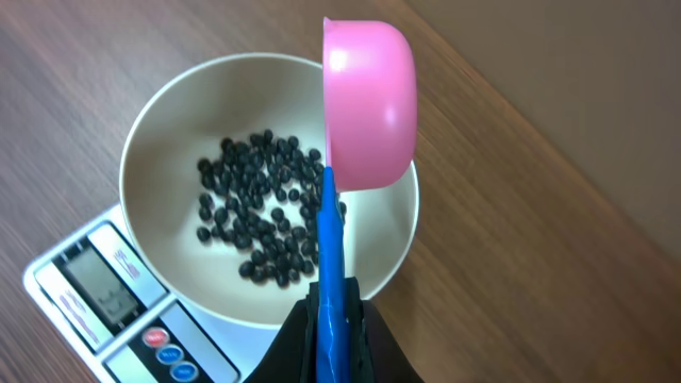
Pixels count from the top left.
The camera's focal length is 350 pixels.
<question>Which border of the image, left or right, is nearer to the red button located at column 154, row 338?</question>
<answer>left</answer>
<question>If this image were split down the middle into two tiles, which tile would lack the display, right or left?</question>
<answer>right</answer>
